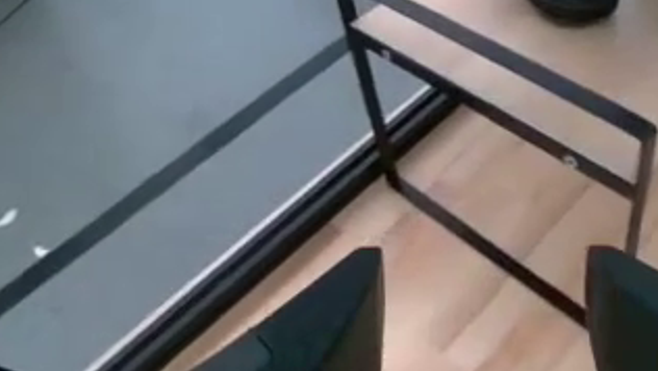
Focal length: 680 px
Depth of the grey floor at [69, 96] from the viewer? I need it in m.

2.1

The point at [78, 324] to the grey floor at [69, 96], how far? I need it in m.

0.8

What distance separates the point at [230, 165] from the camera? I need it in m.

1.7

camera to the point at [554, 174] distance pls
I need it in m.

0.5

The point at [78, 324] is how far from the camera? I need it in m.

1.5

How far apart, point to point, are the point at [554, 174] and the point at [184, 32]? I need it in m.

1.8

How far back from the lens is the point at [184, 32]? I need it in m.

2.2

